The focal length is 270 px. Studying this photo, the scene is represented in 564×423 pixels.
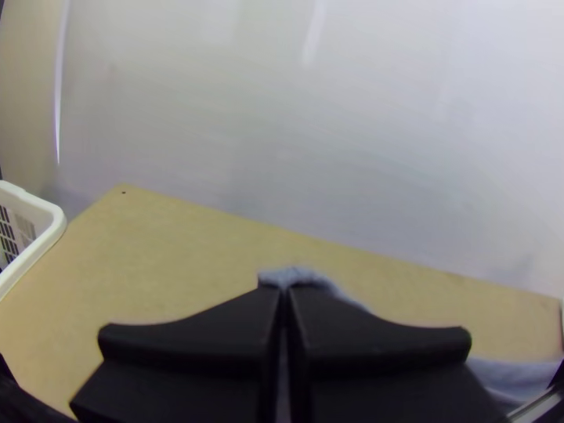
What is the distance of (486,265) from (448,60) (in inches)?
18.58

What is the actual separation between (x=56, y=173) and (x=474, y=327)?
1025mm

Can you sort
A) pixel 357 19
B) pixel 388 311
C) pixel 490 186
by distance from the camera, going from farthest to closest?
pixel 490 186, pixel 357 19, pixel 388 311

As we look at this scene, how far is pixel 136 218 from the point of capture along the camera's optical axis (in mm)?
336

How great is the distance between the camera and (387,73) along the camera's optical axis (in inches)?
15.01

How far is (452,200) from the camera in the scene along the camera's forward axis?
1.498 feet

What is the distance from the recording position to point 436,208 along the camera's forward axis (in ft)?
1.54

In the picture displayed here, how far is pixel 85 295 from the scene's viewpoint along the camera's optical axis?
21.2cm

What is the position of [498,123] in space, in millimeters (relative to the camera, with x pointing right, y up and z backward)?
(410, 170, -370)

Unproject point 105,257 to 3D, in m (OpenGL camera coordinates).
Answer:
(-0.205, -0.052, -0.262)

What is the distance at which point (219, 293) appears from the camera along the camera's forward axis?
0.27 m

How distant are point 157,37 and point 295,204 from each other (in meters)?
0.43

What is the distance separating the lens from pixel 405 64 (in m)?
0.37

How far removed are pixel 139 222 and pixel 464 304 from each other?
0.50 m

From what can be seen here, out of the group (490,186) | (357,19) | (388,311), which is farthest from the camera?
(490,186)

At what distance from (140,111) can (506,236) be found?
848mm

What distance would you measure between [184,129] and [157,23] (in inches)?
9.01

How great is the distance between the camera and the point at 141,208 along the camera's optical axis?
1.176 feet

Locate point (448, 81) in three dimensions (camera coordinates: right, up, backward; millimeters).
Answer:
(287, 226, -363)

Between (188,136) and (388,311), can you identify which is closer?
(388,311)

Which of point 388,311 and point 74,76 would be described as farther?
point 74,76

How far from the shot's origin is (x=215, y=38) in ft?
1.29

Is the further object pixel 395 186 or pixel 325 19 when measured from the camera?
pixel 395 186
